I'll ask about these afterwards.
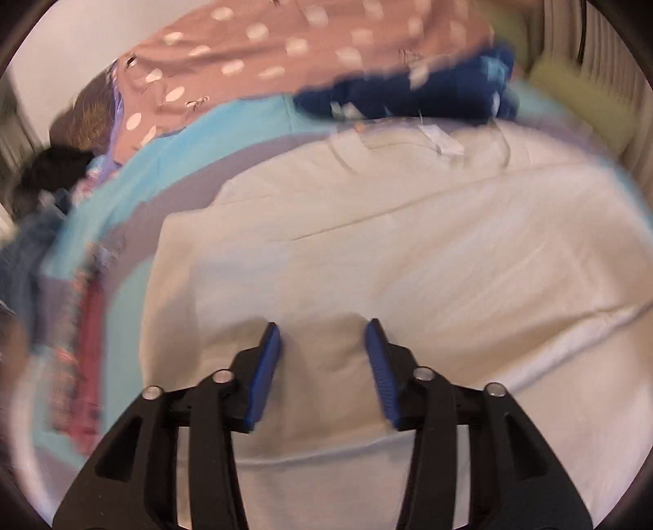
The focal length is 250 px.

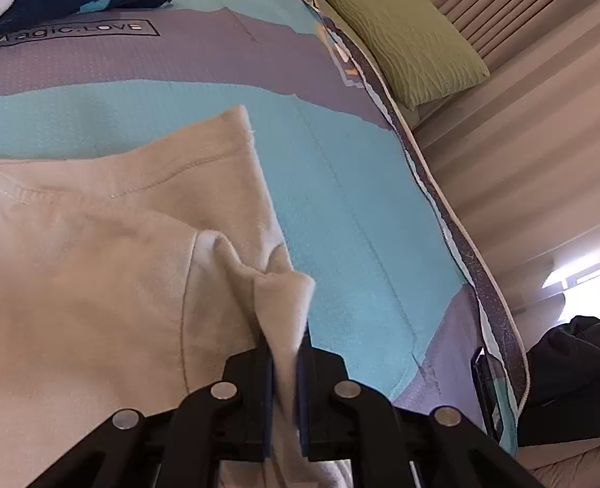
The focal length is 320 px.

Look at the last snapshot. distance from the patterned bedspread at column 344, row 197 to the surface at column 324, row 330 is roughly 113 mm
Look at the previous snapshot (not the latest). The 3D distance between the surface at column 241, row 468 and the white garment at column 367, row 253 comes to 137 mm.
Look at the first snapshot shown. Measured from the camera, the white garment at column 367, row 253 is 144 mm away.
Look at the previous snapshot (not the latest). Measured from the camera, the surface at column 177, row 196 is 249 mm away.
